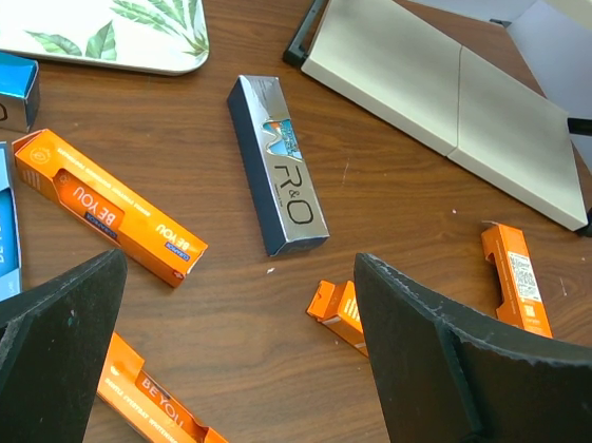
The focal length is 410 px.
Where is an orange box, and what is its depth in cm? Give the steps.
Pixel: (68, 178)
Opposite edges: (17, 141), (191, 268)
Apparent span = sqrt((191 - 17)**2 + (268 - 141)**2) = 215 px
Actual span ~ 16.6 cm
Distance = focal length * actual span / apparent span = 410 * 16.6 / 215 = 31.7 cm
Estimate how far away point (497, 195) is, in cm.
56.9
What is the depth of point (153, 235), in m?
0.32
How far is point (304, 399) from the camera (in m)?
0.34
